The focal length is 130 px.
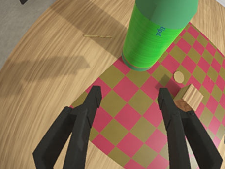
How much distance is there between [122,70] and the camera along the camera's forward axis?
223mm

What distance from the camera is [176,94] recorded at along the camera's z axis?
0.709 ft

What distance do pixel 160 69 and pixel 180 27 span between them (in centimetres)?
13.0

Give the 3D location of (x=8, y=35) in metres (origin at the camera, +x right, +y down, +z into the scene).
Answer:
(-1.278, -0.536, 1.067)

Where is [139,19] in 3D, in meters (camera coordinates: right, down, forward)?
(0.027, -0.067, 0.117)

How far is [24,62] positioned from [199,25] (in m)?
0.453

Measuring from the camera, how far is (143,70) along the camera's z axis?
219mm

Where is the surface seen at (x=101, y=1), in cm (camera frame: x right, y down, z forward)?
(-3.3, -20.6, 26.8)

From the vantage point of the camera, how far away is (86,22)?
0.248 m

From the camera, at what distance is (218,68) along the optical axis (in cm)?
23.8

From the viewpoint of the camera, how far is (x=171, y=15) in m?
0.088

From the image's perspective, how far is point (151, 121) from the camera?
0.203 metres

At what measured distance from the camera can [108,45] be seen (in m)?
0.236

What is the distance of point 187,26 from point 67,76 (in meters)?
0.312

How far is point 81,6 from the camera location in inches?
10.30
